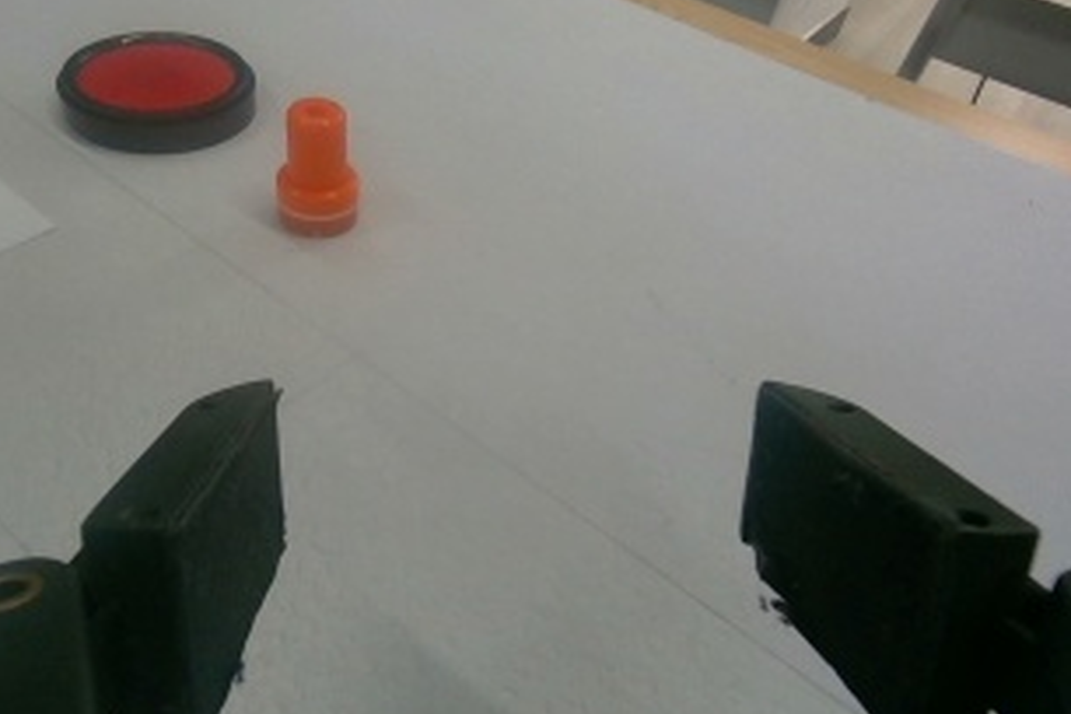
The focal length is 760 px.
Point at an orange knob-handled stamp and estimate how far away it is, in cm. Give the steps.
Position in the image: (316, 176)
Edge pixels: (318, 99), (318, 236)
Span in pixels = 236 - 99 = 137 px
Actual span ≈ 4.0 cm
Depth = focal length × actual span / span in pixels = 760 × 4.0 / 137 = 22.2 cm
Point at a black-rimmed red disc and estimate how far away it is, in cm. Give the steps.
Position in the image: (152, 85)
Edge pixels: (61, 92), (253, 92)
Span in pixels = 253 - 61 = 192 px
Actual span ≈ 6.5 cm
Depth = focal length × actual span / span in pixels = 760 × 6.5 / 192 = 25.7 cm
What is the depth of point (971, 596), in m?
0.067
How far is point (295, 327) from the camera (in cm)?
21.4
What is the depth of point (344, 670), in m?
0.151
